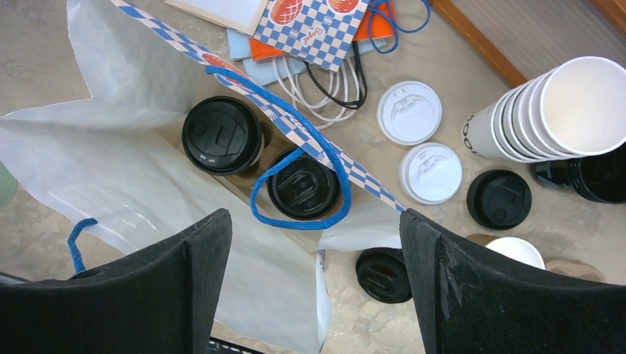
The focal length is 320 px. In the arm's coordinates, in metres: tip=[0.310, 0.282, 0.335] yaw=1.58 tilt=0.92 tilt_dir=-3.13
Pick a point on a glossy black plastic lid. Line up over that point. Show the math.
Glossy black plastic lid: at (303, 187)
Spot straight below the gripper: (319, 199)
Error right in the picture ≈ -0.019 m
Error up in the picture ≈ 0.013 m
Picture right, in the arm's axes = (cos(yaw), sin(yaw)) = (cos(1.58), sin(1.58)) = (-0.009, 1.000)
Picture up, in the arm's axes = (-sin(yaw), cos(yaw)) = (-1.000, -0.009)
Move = error right × picture right + error up × picture up = -0.019 × (-0.009, 1.000) + 0.013 × (-1.000, -0.009) = (-0.013, -0.019) m
New position = tip + move = (0.310, 0.282) + (-0.013, -0.019) = (0.297, 0.263) m
Distance to move = √((-0.013)² + (-0.019)²) = 0.023 m
Lined up before moving (within 0.02 m)? 0.023 ≥ 0.02, so no
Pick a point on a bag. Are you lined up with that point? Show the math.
Bag: at (92, 154)
Spot straight below the gripper: (319, 199)
Error right in the picture ≈ -0.196 m
Error up in the picture ≈ 0.042 m
Picture right, in the arm's axes = (cos(yaw), sin(yaw)) = (cos(1.58), sin(1.58)) = (-0.009, 1.000)
Picture up, in the arm's axes = (-sin(yaw), cos(yaw)) = (-1.000, -0.009)
Move = error right × picture right + error up × picture up = -0.196 × (-0.009, 1.000) + 0.042 × (-1.000, -0.009) = (-0.040, -0.196) m
New position = tip + move = (0.310, 0.282) + (-0.040, -0.196) = (0.270, 0.086) m
Distance to move = √((-0.040)² + (-0.196)²) = 0.200 m
Lined up (within 0.02 m)? 0.200 ≥ 0.02, so no
